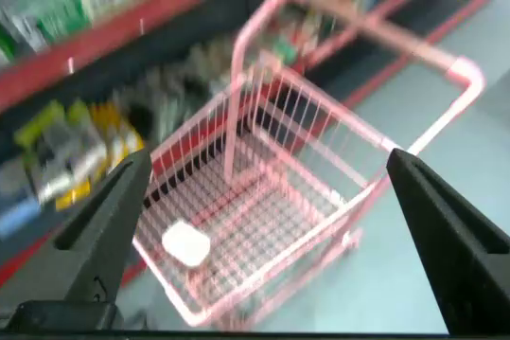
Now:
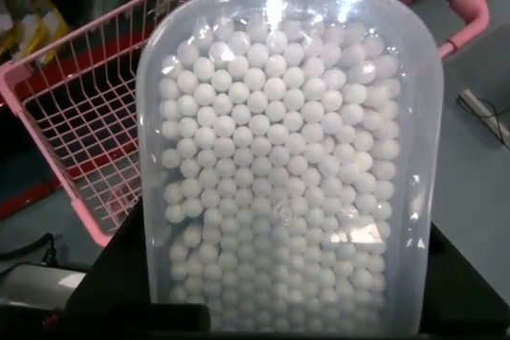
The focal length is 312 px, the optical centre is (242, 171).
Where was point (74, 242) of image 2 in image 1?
[162, 316]
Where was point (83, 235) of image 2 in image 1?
[169, 308]
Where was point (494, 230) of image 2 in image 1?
out of view
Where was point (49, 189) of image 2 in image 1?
[138, 270]
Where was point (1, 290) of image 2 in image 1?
out of view
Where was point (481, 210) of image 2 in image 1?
out of view
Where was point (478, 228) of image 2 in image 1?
out of view
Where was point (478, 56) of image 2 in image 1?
out of view
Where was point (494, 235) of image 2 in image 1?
out of view
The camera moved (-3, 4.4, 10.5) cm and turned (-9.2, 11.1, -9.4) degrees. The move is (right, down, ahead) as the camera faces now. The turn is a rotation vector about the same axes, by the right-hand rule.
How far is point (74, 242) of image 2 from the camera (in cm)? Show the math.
Match in image 1: (162, 316)
Lens distortion: small
Corrected for the turn = (162, 316) rotated by (9.2, -11.1, 9.4) degrees = (81, 248)
Shift in x = 81 - 74 = 7 px, too small to triangulate
Estimated depth ~ 104.2 cm
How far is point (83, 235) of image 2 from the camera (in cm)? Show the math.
Match in image 1: (169, 308)
Lens distortion: small
Corrected for the turn = (169, 308) rotated by (9.2, -11.1, 9.4) degrees = (89, 241)
Shift in x = 89 - 83 = 6 px, too small to triangulate
Estimated depth ~ 104.8 cm
